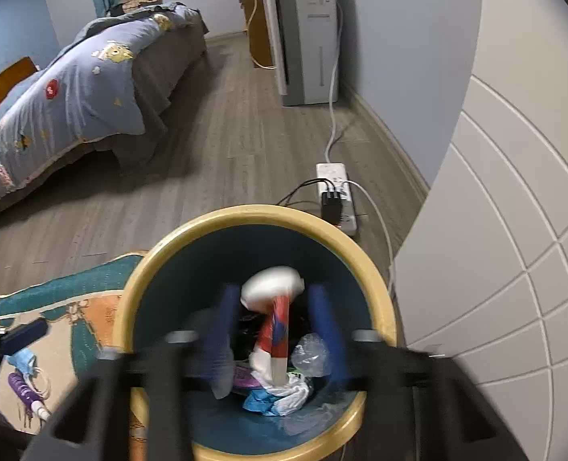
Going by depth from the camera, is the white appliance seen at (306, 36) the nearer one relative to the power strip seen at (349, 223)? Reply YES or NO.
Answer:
NO.
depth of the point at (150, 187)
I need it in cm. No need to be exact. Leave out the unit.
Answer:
71
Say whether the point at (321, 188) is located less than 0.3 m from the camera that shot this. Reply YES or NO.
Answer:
NO.
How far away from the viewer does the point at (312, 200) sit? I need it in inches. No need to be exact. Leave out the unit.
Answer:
24
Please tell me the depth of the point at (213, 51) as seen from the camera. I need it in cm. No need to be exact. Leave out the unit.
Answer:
186
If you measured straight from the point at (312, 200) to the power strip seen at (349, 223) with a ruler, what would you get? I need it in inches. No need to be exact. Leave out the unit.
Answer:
5
